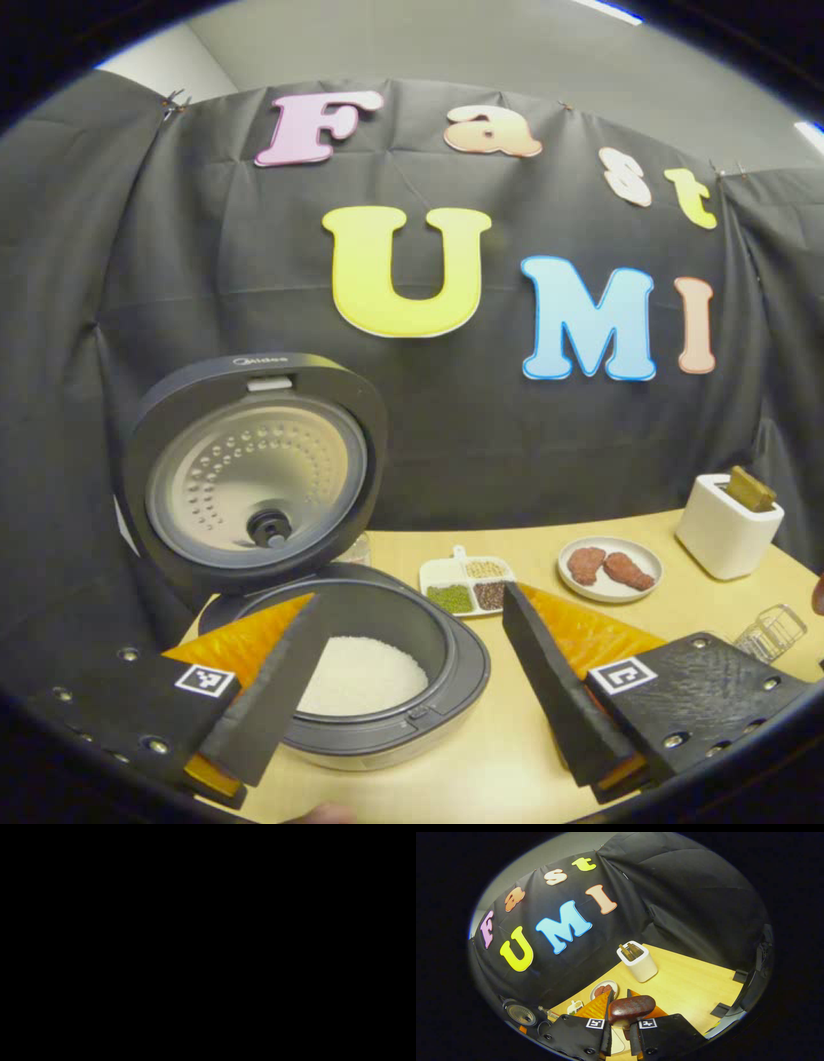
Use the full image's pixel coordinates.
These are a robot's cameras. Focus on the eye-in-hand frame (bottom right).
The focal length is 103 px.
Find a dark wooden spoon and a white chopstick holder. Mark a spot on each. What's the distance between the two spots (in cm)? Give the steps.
Dark wooden spoon: pixel (631, 1010), depth ≈ 6.2 cm
White chopstick holder: pixel (639, 962), depth ≈ 43.3 cm
Difference across the image ≈ 7.5 cm
Depth difference = 43.3 - 6.2 = 37.1 cm
Total distance = √(difference across the image² + depth difference²) = √(7.5² + 37.1²) = 37.9 cm
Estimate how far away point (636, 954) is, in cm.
47.0
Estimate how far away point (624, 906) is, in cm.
85.4
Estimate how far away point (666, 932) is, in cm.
87.0
